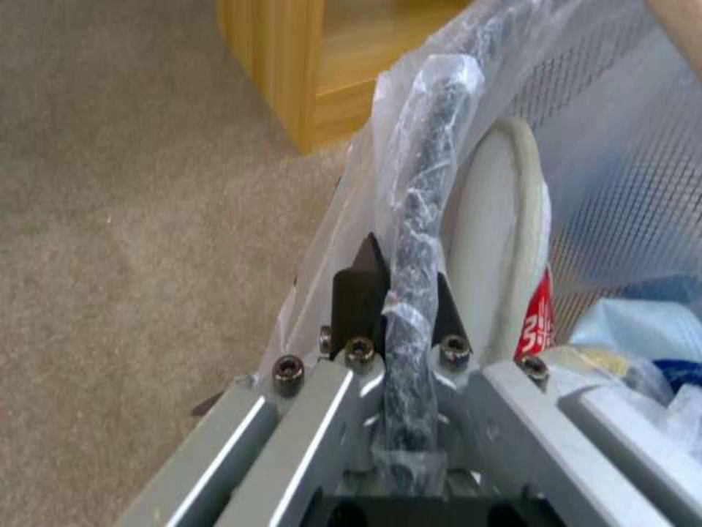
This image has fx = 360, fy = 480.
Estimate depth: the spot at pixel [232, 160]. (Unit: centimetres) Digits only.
58.2
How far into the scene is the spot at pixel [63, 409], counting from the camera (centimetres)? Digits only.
36.6
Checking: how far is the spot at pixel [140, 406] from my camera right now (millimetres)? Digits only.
379
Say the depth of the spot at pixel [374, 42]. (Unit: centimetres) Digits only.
68.3
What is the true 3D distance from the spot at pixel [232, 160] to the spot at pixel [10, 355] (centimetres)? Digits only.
33.6
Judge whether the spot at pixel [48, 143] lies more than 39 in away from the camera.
No.
